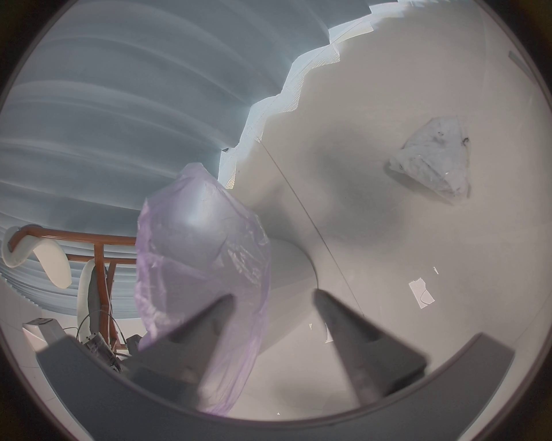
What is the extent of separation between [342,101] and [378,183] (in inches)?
7.18

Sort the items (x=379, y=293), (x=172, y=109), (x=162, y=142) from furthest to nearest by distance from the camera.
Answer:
1. (x=162, y=142)
2. (x=172, y=109)
3. (x=379, y=293)

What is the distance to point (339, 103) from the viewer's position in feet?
0.749

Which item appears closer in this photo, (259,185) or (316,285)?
(316,285)

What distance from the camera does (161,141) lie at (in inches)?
13.52

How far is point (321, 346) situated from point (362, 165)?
1.009 feet

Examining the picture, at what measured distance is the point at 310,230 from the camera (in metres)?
0.261

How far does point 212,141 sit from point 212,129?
106mm

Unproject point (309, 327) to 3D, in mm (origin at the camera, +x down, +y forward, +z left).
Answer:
(193, 229, -61)

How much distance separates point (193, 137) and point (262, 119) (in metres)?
0.229

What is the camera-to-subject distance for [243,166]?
43.6cm

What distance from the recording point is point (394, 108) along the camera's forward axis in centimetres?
16.7

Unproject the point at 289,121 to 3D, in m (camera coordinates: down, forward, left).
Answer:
(-0.238, 0.316, -0.034)

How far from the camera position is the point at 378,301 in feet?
0.546

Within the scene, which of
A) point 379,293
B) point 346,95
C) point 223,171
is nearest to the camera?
point 379,293

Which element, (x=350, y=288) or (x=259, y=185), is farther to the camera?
(x=259, y=185)

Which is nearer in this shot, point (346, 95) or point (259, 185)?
point (346, 95)

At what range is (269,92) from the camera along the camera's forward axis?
346 millimetres

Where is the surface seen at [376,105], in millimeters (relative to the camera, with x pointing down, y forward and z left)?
(-199, 185, -175)

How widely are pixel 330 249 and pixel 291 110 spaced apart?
1.101ft

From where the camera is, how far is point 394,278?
0.518 ft

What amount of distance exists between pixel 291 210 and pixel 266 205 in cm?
7.7

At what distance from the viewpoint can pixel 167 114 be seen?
280mm
